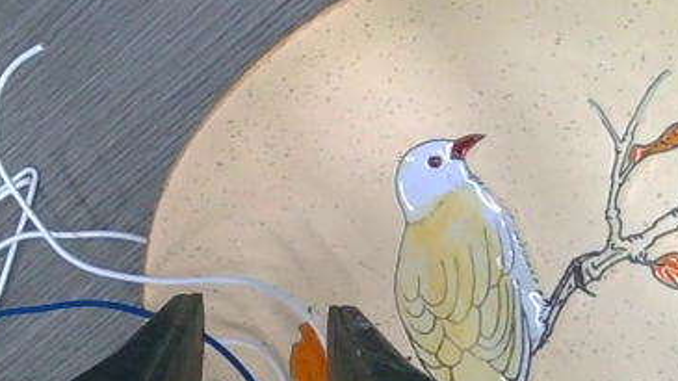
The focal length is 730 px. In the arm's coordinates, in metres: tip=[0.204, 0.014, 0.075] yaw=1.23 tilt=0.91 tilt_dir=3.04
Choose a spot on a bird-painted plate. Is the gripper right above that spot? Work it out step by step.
Bird-painted plate: pixel (567, 149)
Where the gripper would land: (322, 302)
Offset right in the picture ≈ 0.063 m
Offset up in the picture ≈ 0.040 m
Picture right, in the arm's axes = (cos(yaw), sin(yaw)) = (cos(1.23), sin(1.23)) = (0.334, 0.942)
Picture up, in the arm's axes = (-sin(yaw), cos(yaw)) = (-0.942, 0.334)
Move = offset right × picture right + offset up × picture up = 0.063 × (0.334, 0.942) + 0.040 × (-0.942, 0.334) = (-0.017, 0.073) m
New position = tip + move = (0.204, 0.014) + (-0.017, 0.073) = (0.187, 0.087) m
Length of the move = √((-0.017)² + 0.073²) = 0.075 m
Lined up (within 0.02 m)? 0.075 ≥ 0.02, so no
